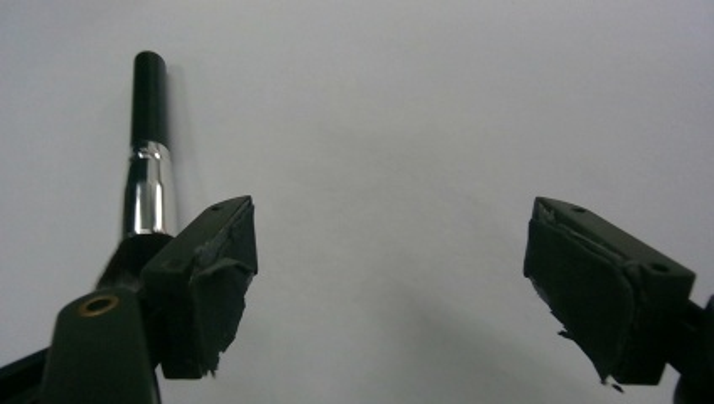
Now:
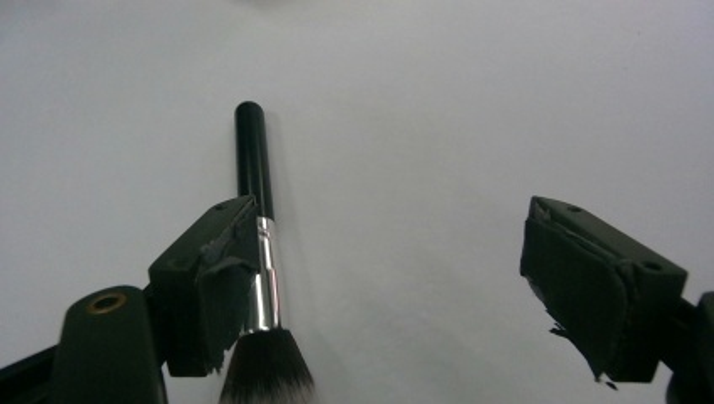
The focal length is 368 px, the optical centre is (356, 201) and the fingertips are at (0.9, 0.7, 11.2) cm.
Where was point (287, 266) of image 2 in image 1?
[182, 191]
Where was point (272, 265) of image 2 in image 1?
[160, 182]
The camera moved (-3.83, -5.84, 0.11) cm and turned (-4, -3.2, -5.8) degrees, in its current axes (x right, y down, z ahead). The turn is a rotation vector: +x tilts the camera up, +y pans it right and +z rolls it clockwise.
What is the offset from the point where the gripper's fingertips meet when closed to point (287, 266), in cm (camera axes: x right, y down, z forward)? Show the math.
Same point in image 1: (182, 191)
Lens distortion: small
Without the rotation = (182, 191) rotated by (4, 3.2, 5.8) degrees = (209, 150)
Disparity in y = 150 − 266 = -116 px
Pixels from centre = 150 − 201 = -51 px
Depth = (focal length × move down − pixels from centre × move ahead) / disparity = (368 × (-5.84) − (-51) × 0.11) / (-116) = (-2149.12 − (-5.61)) / (-116) = -2143.51 / (-116) = 18.5 cm
Right of the camera = (x − centre x) × depth / focal length = (287 − 356) × 18.5 / 368 = -3.5 cm
Down from the camera = (y − centre y) × depth / focal length = (266 − 201) × 18.5 / 368 = 3.3 cm
Offset = (right, down, depth) − fingertips = (-3.5, 3.3, 18.5) − (0.9, 0.7, 11.2) = (-4.4, 2.6, 7.3) cm
Between the fingers? no
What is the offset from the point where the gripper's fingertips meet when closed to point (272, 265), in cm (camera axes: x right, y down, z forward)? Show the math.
Same point in image 1: (160, 182)
Lens distortion: small
Without the rotation = (160, 182) rotated by (4, 3.2, 5.8) degrees = (188, 139)
Disparity in y = 139 − 265 = -126 px
Pixels from centre = 139 − 201 = -62 px
Depth = (focal length × move down − pixels from centre × move ahead) / disparity = (368 × (-5.84) − (-62) × 0.11) / (-126) = (-2149.12 − (-6.82)) / (-126) = -2142.3 / (-126) = 17.0 cm
Right of the camera = (x − centre x) × depth / focal length = (272 − 356) × 17.0 / 368 = -3.9 cm
Down from the camera = (y − centre y) × depth / focal length = (265 − 201) × 17.0 / 368 = 3.0 cm
Offset = (right, down, depth) − fingertips = (-3.9, 3.0, 17.0) − (0.9, 0.7, 11.2) = (-4.8, 2.3, 5.8) cm
Between the fingers? no
